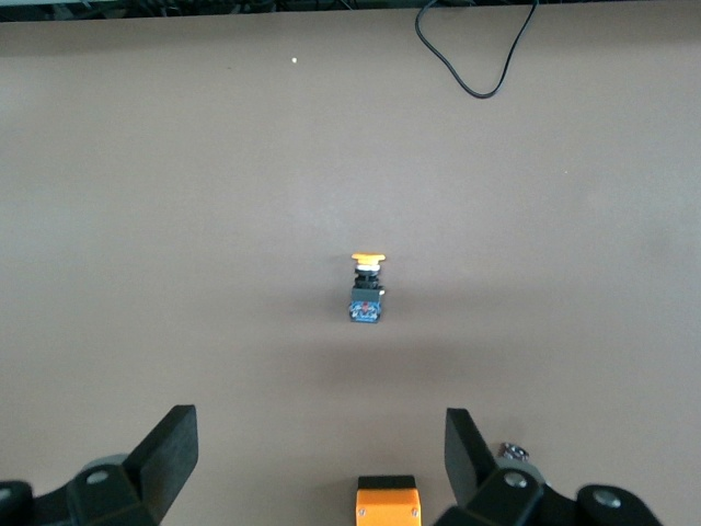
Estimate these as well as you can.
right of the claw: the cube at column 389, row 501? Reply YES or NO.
YES
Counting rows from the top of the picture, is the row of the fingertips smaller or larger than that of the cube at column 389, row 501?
smaller
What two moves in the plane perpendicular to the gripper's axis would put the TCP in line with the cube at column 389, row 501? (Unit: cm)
right: 5.4 cm; down: 24.3 cm
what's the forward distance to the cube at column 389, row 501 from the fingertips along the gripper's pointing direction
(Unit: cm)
about 28.6 cm
